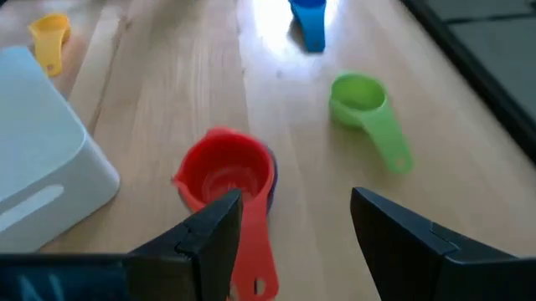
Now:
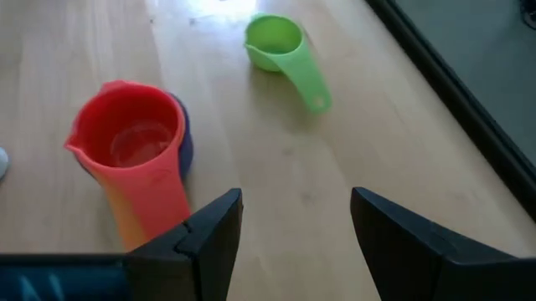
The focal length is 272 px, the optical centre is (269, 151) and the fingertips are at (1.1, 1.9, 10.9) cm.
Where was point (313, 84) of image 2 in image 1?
[395, 144]
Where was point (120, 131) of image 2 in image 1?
[214, 172]
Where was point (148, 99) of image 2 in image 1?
[243, 147]
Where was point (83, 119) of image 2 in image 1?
[189, 159]
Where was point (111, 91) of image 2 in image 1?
[214, 137]
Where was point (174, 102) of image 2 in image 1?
[265, 152]
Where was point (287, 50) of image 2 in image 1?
[368, 107]
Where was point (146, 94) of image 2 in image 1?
[242, 142]
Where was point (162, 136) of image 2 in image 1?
[249, 180]
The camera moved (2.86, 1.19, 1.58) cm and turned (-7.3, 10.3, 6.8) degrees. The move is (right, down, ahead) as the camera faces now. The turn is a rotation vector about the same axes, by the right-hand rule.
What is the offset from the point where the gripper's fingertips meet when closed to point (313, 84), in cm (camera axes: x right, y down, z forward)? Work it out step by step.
Same point in image 1: (395, 144)
Lens distortion: small
Without the rotation = (395, 144) rotated by (7.3, -10.3, -6.8) degrees = (337, 99)
Shift in x = 337 − 313 = 24 px
Pixels from centre = 337 − 269 = 68 px
Depth = (focal length × move right − pixels from centre × move ahead) ÷ shift = (272 × 2.86 − 68 × 1.58) ÷ 24 = (777.92 − 107.44) ÷ 24 = 670.48 ÷ 24 = 27.9 cm
Right of the camera = (x − centre x) × depth ÷ focal length = (313 − 269) × 27.9 ÷ 272 = 4.5 cm
Down from the camera = (y − centre y) × depth ÷ focal length = (84 − 151) × 27.9 ÷ 272 = -6.9 cm
From the fingertips = (right, down, depth) − fingertips = (4.5, -6.9, 27.9) − (1.1, 1.9, 10.9) = (3.4, -8.8, 17.0) cm
Would the fingertips close on that exact spot? no
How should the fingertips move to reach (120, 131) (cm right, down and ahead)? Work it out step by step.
Same point in image 1: (214, 172)
Lens distortion: small
Without the rotation = (214, 172) rotated by (7.3, -10.3, -6.8) degrees = (162, 147)
Shift in x = 162 − 120 = 42 px
Pixels from centre = 162 − 269 = -107 px
Depth = (focal length × move right − pixels from centre × move ahead) ÷ shift = (272 × 2.86 − (-107) × 1.58) ÷ 42 = (777.92 − (-169.06)) ÷ 42 = 946.98 ÷ 42 = 22.5 cm
Right of the camera = (x − centre x) × depth ÷ focal length = (120 − 269) × 22.5 ÷ 272 = -12.3 cm
Down from the camera = (y − centre y) × depth ÷ focal length = (131 − 151) × 22.5 ÷ 272 = -1.7 cm
From the fingertips = (right, down, depth) − fingertips = (-12.3, -1.7, 22.5) − (1.1, 1.9, 10.9) = (-13.4, -3.6, 11.6) cm
Would the fingertips close on that exact spot? no
